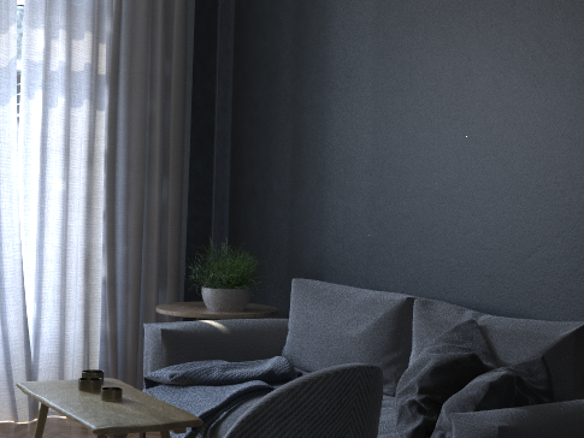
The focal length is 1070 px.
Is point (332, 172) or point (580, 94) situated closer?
point (580, 94)

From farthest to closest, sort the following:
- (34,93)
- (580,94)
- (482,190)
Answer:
(34,93) → (482,190) → (580,94)

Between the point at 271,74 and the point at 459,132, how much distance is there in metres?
1.58

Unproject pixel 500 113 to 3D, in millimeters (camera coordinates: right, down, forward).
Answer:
(794, -402, 4048)

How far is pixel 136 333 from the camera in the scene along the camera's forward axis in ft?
18.6

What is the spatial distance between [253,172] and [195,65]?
30.6 inches

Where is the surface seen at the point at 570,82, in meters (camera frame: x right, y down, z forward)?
(0.98, -0.48, 3.74)

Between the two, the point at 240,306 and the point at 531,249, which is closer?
the point at 531,249

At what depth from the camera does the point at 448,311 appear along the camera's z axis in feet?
12.8

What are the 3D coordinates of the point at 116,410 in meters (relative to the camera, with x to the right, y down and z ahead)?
(-0.49, 0.54, 3.01)

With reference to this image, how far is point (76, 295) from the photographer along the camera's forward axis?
18.2 feet

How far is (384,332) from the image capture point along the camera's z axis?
4091 millimetres

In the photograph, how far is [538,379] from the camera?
327cm

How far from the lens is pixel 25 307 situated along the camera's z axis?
5.39 m

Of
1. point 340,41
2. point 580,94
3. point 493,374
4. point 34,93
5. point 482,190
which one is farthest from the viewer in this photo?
point 34,93

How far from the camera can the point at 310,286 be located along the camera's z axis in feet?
15.2

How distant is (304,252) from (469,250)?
1.24m

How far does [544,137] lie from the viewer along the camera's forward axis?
384cm

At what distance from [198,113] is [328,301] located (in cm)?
198

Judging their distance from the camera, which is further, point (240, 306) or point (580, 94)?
point (240, 306)

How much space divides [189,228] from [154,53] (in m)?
1.01

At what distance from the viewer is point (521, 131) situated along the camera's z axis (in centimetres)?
395

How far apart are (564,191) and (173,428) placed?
1.68m
